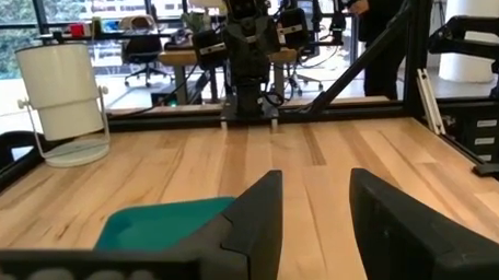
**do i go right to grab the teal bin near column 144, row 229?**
Nope.

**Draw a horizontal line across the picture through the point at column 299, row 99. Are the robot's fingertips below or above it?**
Below.

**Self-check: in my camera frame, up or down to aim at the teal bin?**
Down.

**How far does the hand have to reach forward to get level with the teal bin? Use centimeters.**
Roughly 19.3 cm.

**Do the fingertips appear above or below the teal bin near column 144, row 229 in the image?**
Above.

